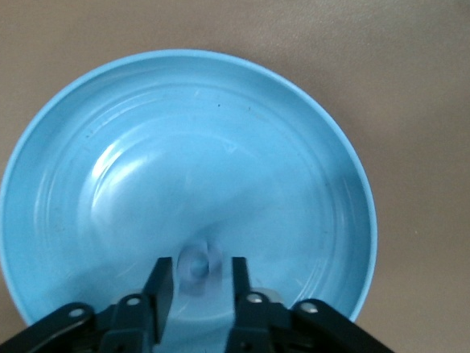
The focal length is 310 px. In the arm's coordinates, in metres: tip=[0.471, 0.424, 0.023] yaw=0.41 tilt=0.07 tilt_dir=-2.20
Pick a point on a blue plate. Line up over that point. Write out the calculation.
Blue plate: at (191, 157)
Where the gripper would land: (205, 257)
Gap right in the image ≈ -0.006 m
Gap up in the image ≈ 0.058 m
Image right, in the arm's axes = (cos(yaw), sin(yaw)) = (cos(0.41), sin(0.41)) = (0.917, 0.399)
Image up, in the arm's axes = (-sin(yaw), cos(yaw)) = (-0.399, 0.917)
Move = gap right · image right + gap up · image up = -0.006 · (0.917, 0.399) + 0.058 · (-0.399, 0.917) = (-0.029, 0.051) m
Target = tip + move = (0.471, 0.424) + (-0.029, 0.051) = (0.442, 0.475) m
Distance to move = √((-0.029)² + 0.051²) = 0.059 m
Lined up to begin with (within 0.02 m)? 0.059 ≥ 0.02, so no
